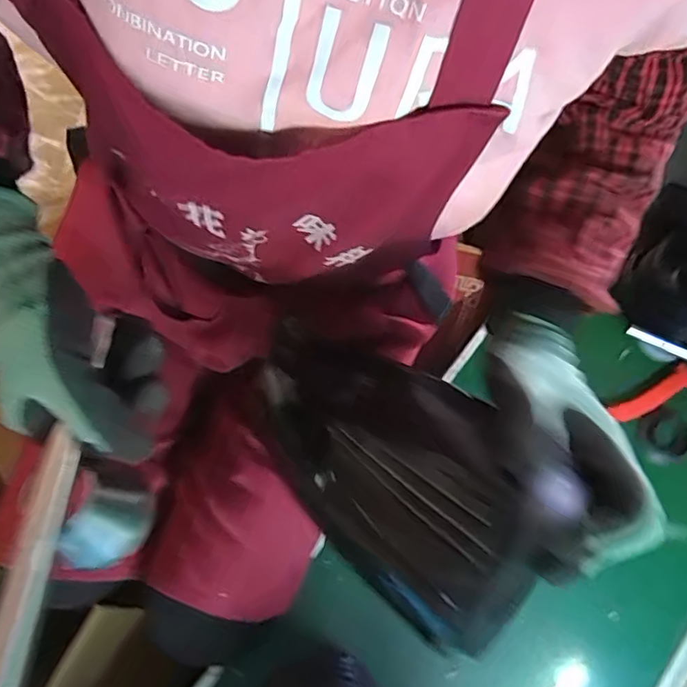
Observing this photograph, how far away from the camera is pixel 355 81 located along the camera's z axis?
7.97 inches

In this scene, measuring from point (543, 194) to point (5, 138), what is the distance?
33.6cm

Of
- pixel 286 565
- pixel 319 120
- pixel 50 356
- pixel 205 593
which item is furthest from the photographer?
pixel 286 565

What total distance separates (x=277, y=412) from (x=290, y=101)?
0.780 ft

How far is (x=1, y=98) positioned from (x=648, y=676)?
0.72 meters

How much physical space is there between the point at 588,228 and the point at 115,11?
1.005ft

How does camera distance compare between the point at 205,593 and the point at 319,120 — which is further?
the point at 205,593

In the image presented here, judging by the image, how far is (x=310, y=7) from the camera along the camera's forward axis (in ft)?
0.61

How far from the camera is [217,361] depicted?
0.51 metres

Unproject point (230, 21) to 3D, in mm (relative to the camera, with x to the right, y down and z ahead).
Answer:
(-41, -116, 183)

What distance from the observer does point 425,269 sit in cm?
49.9

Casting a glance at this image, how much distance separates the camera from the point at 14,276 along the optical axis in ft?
0.86

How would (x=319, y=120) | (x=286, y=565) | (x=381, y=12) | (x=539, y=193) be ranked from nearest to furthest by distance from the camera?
(x=381, y=12)
(x=319, y=120)
(x=539, y=193)
(x=286, y=565)

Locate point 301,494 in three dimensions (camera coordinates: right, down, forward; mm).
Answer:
(-29, 100, 361)

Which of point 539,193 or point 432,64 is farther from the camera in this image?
point 539,193

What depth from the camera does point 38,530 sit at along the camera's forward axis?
25.6 centimetres

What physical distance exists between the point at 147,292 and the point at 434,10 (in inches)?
14.46

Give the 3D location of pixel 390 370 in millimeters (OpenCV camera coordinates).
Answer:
(35, 20, 421)

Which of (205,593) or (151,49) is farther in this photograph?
(205,593)

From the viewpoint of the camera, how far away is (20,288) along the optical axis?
10.26 inches

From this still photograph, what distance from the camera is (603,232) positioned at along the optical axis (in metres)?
0.36

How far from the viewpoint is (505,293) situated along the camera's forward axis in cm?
38.0

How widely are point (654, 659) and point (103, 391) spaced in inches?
22.49
